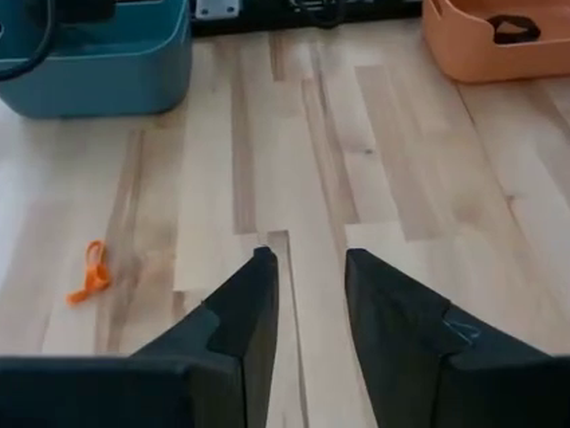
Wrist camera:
<question>The teal basket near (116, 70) relative to the end effector axis, up/down, as seen from the wrist camera? No need to be exact. Tell me briefly.</question>
<answer>Move 25 mm up.</answer>
<question>Is the teal basket on the left or right of the gripper as seen in the photo? Tell me briefly.</question>
<answer>I'd say left.</answer>
<question>What distance separates the teal basket from the camera? No need to be exact. Tell me briefly.</question>
<answer>Looks like 374 mm.</answer>
